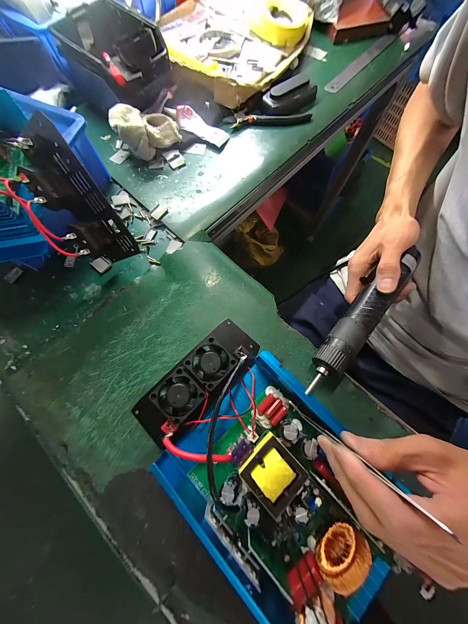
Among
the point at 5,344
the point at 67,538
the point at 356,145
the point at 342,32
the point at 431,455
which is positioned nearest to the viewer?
the point at 431,455

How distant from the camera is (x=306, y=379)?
0.809ft

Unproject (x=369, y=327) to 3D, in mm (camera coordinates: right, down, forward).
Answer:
(147, 17, 224)

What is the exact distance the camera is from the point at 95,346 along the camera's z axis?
251 mm

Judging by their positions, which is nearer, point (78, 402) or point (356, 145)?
point (78, 402)

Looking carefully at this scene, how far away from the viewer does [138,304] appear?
27.0 centimetres

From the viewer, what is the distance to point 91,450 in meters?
0.22

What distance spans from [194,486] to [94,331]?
205 mm

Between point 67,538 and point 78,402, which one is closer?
point 78,402

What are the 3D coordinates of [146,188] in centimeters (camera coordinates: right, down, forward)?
(-13.5, -18.9, 31.8)

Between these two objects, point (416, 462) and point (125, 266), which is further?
point (125, 266)

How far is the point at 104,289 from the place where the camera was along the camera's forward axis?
0.28 metres

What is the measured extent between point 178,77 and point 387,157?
1.54m

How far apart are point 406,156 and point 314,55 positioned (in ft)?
1.18

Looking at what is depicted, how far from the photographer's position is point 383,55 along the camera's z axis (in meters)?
0.42

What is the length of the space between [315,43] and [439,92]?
367 mm

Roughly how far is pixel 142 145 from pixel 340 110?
13.85 inches

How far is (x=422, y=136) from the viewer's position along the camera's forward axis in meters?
0.27

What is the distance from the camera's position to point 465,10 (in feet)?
0.63

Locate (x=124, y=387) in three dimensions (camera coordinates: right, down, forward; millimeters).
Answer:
(-127, 88, 239)

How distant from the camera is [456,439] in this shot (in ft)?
2.17

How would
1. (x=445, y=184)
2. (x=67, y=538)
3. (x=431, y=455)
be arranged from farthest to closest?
1. (x=67, y=538)
2. (x=445, y=184)
3. (x=431, y=455)

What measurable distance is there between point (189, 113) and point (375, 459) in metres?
0.51
